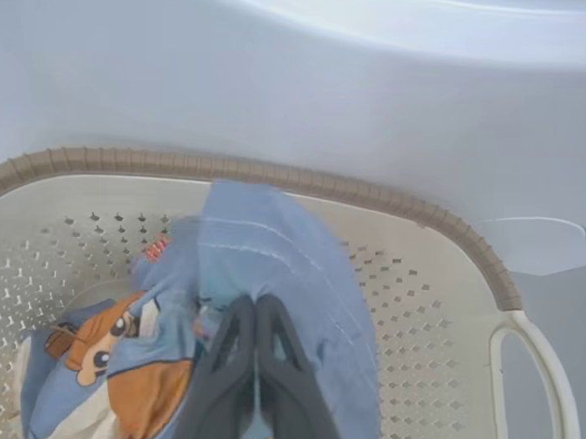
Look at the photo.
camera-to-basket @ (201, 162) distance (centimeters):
20
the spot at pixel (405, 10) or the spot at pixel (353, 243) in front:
spot at pixel (405, 10)
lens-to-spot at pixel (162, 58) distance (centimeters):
14
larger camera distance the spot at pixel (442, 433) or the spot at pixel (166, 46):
spot at pixel (442, 433)
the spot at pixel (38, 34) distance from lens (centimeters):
13
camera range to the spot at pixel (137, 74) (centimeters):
15
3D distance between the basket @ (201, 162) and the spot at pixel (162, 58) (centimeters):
6
